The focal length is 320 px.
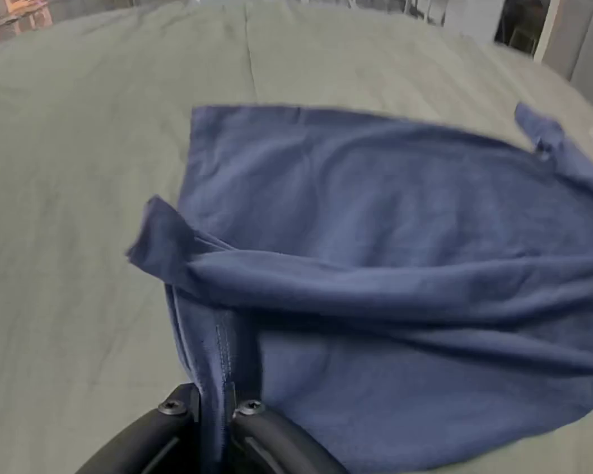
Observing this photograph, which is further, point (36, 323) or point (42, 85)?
point (42, 85)

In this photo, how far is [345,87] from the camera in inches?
13.86

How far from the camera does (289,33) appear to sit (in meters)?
0.478

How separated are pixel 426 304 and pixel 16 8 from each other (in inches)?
308.21

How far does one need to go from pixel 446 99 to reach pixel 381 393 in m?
0.392

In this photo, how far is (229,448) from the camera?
0.078 m

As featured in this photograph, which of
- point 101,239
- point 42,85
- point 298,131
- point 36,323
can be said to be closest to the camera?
point 36,323

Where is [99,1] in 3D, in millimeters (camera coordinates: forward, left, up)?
(3067, 2467, 3402)

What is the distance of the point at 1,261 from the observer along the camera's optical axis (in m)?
0.151

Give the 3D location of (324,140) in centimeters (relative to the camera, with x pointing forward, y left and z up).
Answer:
(27.0, -2.6, 8.3)

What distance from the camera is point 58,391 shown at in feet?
0.380

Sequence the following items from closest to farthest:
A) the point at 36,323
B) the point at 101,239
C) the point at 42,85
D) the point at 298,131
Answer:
the point at 36,323
the point at 101,239
the point at 298,131
the point at 42,85

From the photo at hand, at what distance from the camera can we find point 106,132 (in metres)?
0.249

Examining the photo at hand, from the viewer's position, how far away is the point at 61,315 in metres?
0.141

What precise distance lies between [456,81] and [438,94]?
10.0 cm

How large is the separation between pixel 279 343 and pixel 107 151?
21.5cm

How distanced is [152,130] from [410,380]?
0.274 metres

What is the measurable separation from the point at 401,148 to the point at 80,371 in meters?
0.298

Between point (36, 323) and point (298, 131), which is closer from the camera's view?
point (36, 323)

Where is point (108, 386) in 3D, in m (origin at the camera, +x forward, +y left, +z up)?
(0.125, 0.088, -0.075)

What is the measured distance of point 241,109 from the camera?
290 millimetres

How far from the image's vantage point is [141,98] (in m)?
0.293

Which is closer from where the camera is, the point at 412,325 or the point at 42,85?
the point at 412,325
